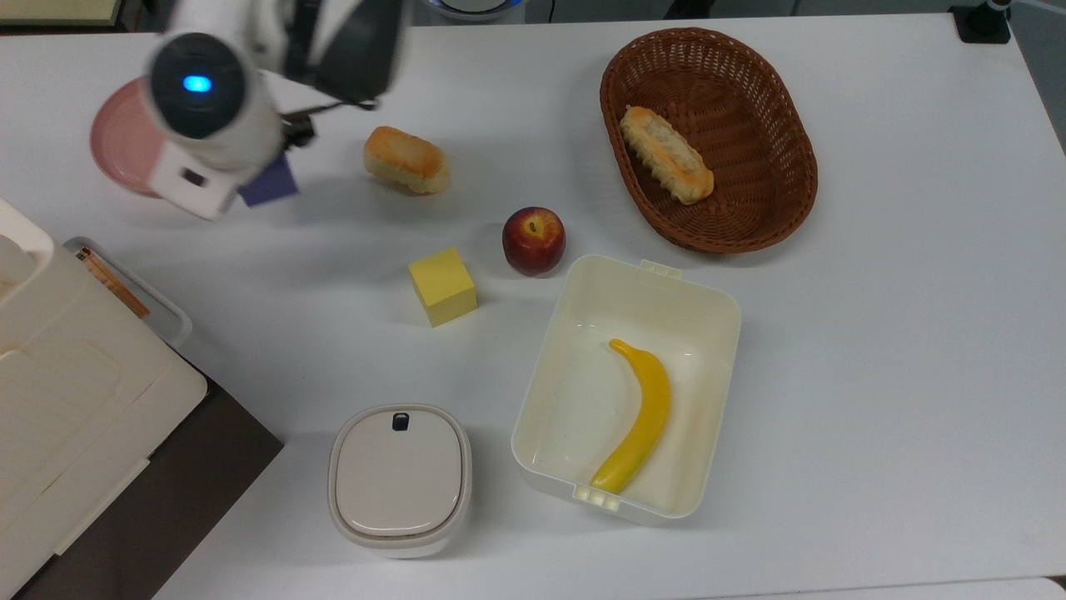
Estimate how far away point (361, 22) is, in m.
0.56
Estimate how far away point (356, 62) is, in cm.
56.9
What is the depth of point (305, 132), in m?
0.77
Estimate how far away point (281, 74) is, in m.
0.59
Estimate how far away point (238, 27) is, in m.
0.53
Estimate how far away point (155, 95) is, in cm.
50.8
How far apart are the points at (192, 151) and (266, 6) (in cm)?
12.0
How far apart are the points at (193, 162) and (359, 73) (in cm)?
18.1
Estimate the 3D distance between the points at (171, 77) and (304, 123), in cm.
26.7
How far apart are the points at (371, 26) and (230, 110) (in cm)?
12.5
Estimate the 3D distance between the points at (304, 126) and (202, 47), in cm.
26.5
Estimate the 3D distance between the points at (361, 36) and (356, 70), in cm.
2.6
